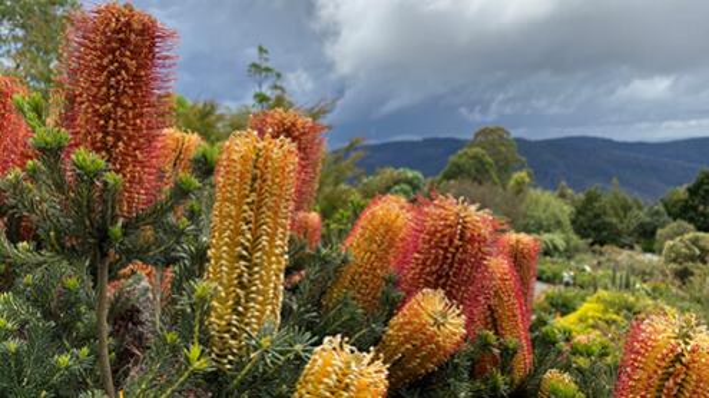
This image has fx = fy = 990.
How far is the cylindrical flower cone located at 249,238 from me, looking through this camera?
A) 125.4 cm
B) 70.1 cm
B

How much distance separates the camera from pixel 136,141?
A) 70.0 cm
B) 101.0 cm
A

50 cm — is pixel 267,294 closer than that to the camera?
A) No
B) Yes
A

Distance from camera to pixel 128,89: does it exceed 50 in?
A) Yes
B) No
B

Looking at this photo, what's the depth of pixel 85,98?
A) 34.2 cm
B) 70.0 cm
B

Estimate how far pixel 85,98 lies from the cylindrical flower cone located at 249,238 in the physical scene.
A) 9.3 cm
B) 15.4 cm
B

